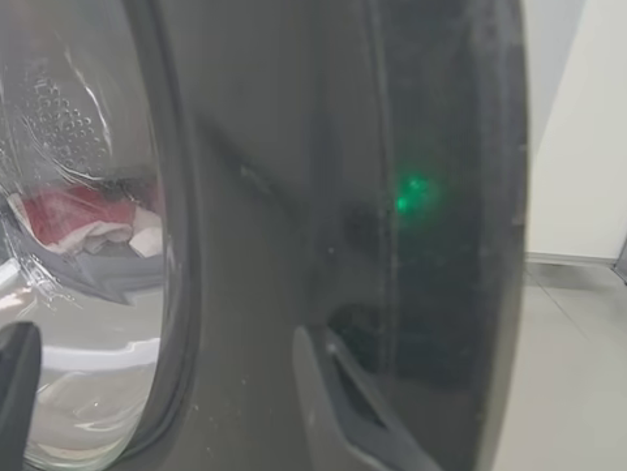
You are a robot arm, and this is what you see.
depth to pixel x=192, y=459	6.2in.
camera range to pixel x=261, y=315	5.0in.
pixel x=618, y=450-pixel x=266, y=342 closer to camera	Pixel x=266, y=342.
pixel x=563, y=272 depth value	56.1in.
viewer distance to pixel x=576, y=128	46.1in.
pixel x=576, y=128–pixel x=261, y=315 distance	45.1in.
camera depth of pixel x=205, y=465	6.1in.
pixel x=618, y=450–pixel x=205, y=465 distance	35.7in.
